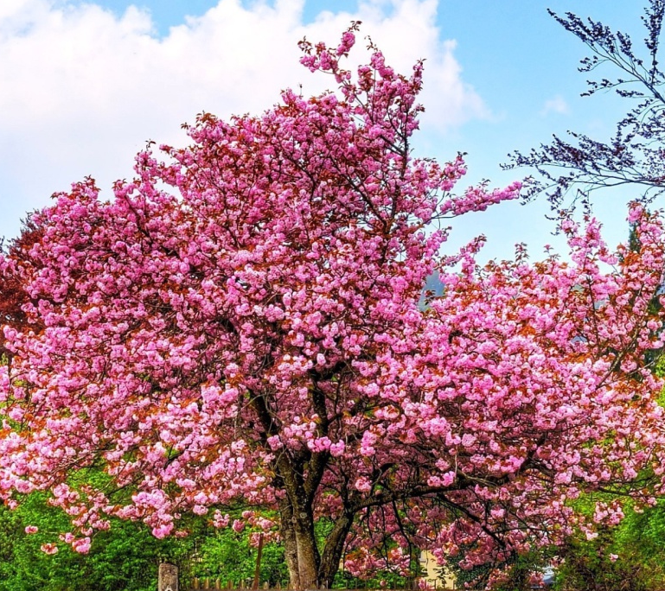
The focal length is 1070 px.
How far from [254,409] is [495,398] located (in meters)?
4.04

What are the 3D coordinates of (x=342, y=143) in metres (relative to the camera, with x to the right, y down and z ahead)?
(0.15, -2.39, 17.15)

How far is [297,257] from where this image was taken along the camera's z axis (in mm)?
16148

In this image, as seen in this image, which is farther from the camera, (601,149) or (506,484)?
(506,484)

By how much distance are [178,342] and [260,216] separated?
2.47 metres

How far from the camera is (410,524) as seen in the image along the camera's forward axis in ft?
60.3

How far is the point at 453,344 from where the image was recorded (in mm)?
15973

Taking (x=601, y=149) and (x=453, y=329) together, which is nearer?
(x=601, y=149)

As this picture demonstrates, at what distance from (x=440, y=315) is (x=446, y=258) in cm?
152

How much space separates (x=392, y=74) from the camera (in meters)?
17.2

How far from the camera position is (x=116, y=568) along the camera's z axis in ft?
85.5

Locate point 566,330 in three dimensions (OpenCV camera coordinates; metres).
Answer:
(3.70, 0.56, 17.09)

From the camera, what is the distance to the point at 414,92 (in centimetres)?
1723

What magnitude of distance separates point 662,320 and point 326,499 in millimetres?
6377

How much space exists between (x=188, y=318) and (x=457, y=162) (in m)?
5.04

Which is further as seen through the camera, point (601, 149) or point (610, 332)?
point (610, 332)

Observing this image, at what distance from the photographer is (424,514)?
18.5m

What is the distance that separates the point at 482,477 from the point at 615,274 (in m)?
3.92

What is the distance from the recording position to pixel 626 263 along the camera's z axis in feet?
56.5

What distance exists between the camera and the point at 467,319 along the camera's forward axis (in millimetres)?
15734

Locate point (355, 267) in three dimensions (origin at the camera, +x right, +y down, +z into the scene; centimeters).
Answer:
(34, -41, 1583)
